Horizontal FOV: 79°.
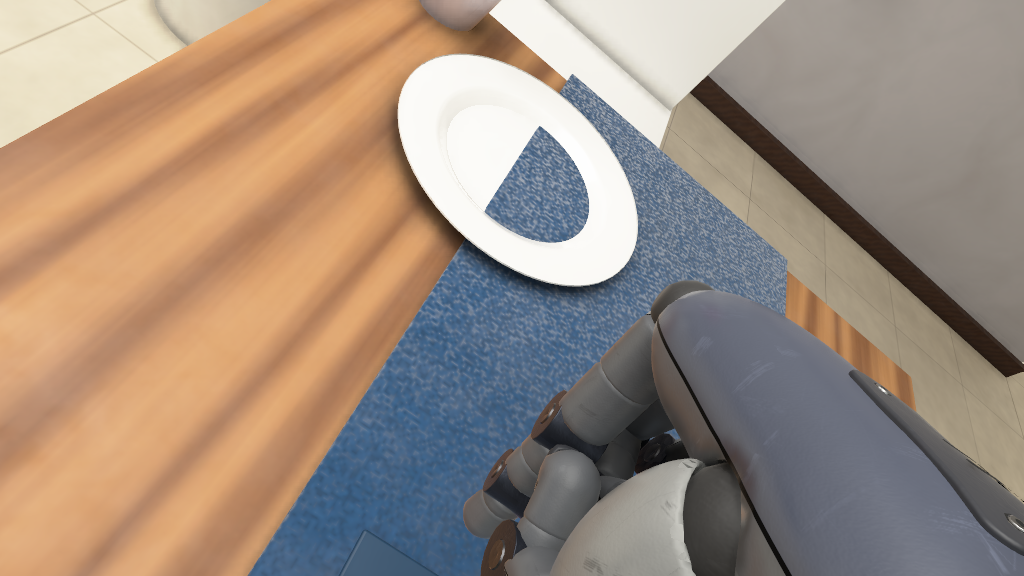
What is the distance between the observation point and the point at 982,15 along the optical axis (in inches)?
91.10

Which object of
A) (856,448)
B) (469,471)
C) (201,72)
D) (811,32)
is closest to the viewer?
(856,448)

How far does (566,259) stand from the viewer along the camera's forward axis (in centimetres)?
53.9

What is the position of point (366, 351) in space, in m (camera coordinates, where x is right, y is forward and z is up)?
(-0.095, 0.408, -0.042)

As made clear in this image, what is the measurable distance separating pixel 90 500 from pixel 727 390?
31.1 centimetres

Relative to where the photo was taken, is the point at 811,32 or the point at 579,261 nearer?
the point at 579,261

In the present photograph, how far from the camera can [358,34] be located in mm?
560

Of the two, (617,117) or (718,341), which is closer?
(718,341)

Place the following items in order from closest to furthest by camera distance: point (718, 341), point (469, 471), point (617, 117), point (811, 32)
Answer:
1. point (718, 341)
2. point (469, 471)
3. point (617, 117)
4. point (811, 32)

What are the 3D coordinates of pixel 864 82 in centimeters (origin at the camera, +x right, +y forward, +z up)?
(146.9, 259.4, 85.7)

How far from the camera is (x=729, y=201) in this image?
2.45 metres

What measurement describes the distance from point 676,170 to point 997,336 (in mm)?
3324

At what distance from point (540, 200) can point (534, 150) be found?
0.06 m

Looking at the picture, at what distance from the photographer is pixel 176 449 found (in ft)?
1.05

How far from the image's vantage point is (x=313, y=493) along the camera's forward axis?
13.42 inches

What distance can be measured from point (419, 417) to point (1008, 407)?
3589 millimetres

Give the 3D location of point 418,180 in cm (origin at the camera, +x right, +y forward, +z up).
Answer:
(-7.3, 48.5, 8.4)

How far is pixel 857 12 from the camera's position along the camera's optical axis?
8.005 feet

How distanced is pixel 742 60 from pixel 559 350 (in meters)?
2.62

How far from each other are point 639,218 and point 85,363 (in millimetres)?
497

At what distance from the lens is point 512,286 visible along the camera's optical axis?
0.50 metres

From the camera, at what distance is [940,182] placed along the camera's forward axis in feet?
9.04

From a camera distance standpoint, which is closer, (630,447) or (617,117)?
(630,447)
